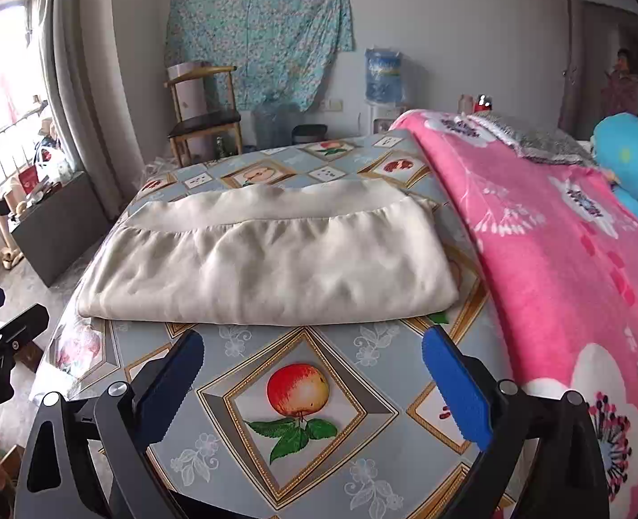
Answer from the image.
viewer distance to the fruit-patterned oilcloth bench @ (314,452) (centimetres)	18.7
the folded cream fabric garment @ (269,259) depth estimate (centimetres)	32.6
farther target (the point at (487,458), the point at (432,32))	point at (432,32)
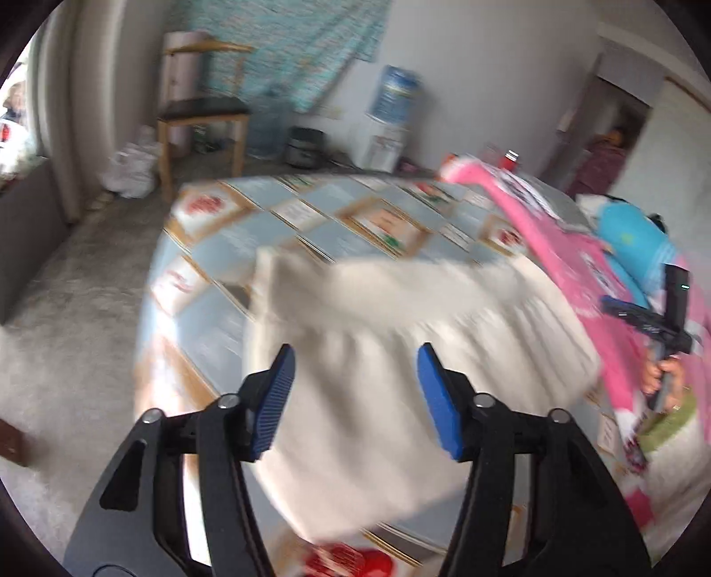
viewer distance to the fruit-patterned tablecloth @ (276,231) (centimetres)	35.9
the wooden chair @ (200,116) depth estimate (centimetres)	82.1
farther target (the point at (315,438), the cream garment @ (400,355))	cream garment @ (400,355)
